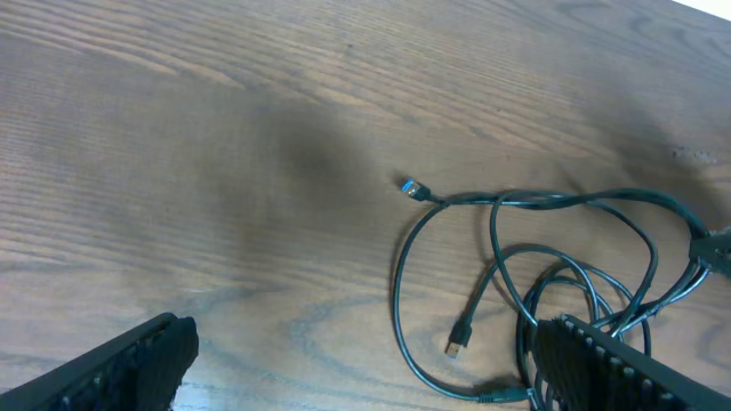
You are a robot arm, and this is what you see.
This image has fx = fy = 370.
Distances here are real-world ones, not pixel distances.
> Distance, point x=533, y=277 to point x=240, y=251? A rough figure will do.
29 cm
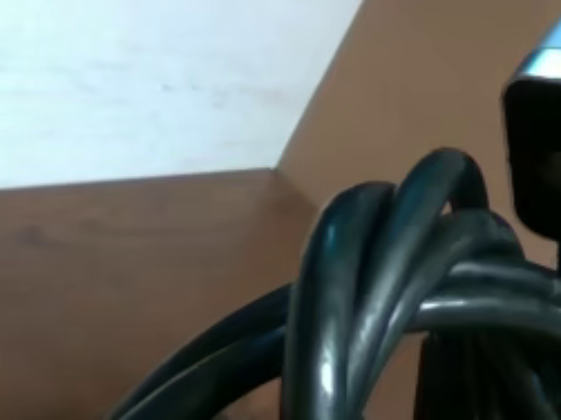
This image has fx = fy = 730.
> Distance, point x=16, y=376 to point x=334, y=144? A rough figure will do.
61 cm
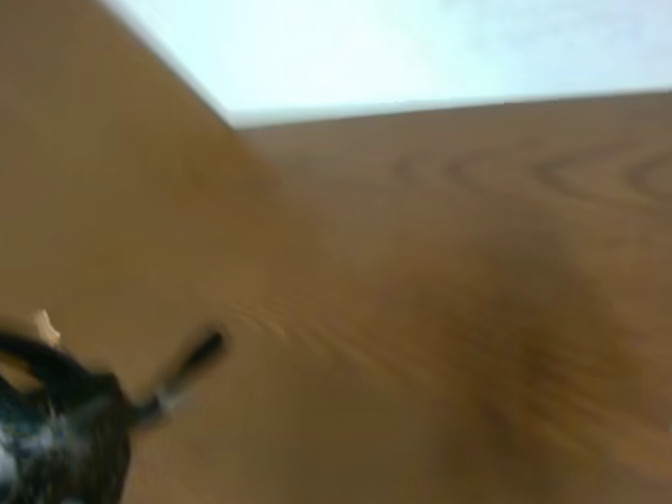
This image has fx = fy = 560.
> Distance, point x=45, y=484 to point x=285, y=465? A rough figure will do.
47 cm
